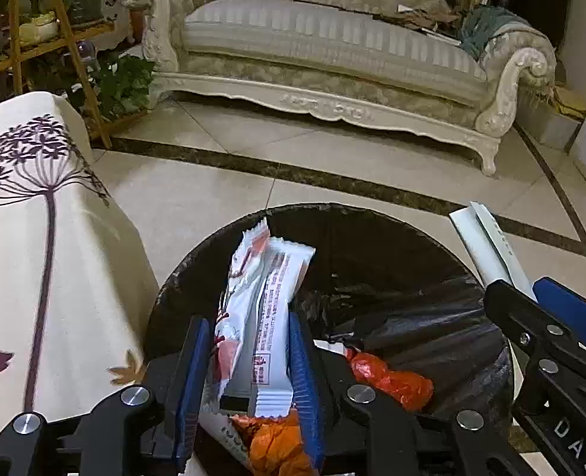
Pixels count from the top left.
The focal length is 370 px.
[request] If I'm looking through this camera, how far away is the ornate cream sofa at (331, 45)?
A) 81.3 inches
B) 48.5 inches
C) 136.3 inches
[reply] B
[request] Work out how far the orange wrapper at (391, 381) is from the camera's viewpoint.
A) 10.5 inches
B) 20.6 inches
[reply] A
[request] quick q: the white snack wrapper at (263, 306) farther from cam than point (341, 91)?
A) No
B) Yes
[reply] A
